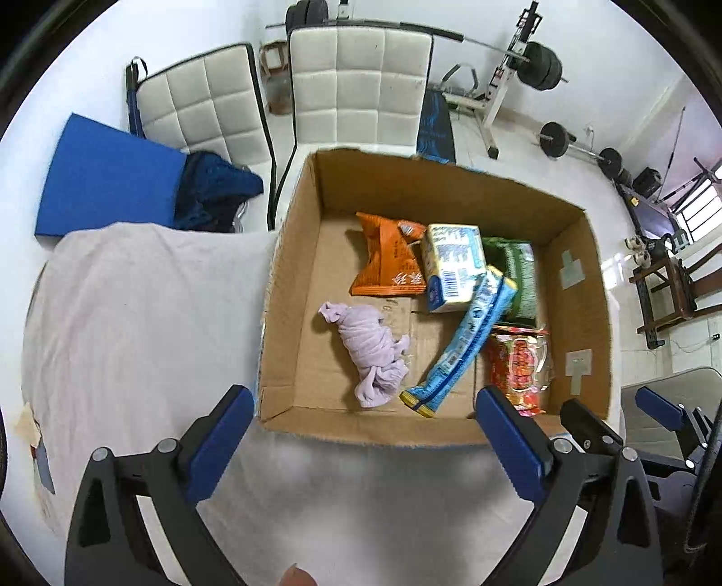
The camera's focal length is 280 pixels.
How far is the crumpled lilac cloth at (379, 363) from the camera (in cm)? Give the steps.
True size ≈ 9.2 cm
Endpoints: (354, 305), (394, 395)
Size in pixels = √((394 − 354)² + (395 − 305)²) = 98 px
Depth = focal length × true size / size in pixels = 280 × 9.2 / 98 = 26.3 cm
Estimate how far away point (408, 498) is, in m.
0.239
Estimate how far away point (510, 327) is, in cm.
26.8
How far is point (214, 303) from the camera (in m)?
0.291
